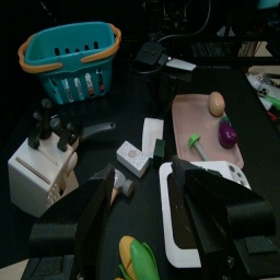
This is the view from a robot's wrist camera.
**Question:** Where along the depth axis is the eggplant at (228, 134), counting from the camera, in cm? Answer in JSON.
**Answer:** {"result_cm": 39.5}

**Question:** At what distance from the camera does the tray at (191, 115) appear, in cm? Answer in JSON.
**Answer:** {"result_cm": 47.5}

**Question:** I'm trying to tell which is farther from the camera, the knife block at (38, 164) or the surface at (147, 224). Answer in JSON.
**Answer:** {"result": "surface at (147, 224)"}

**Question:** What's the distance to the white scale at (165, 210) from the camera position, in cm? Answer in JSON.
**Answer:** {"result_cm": 30.0}

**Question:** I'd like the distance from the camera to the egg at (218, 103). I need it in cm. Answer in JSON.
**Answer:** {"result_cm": 45.4}

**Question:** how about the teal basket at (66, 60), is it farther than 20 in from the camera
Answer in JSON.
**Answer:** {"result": false}

